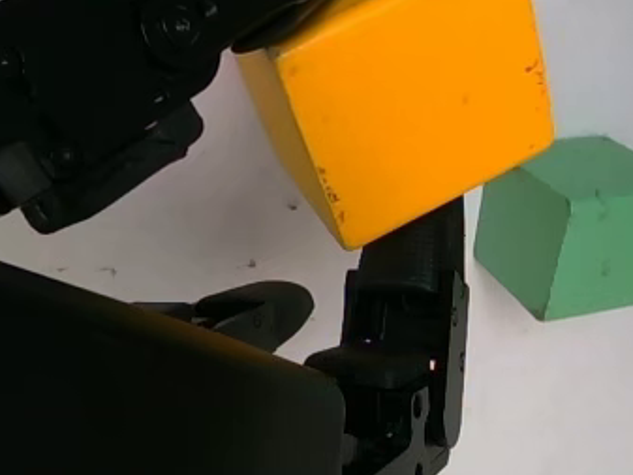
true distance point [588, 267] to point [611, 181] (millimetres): 30
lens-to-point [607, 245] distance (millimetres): 246
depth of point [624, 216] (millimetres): 243
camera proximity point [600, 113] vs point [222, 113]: point [222, 113]
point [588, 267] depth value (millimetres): 248
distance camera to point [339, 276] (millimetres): 275
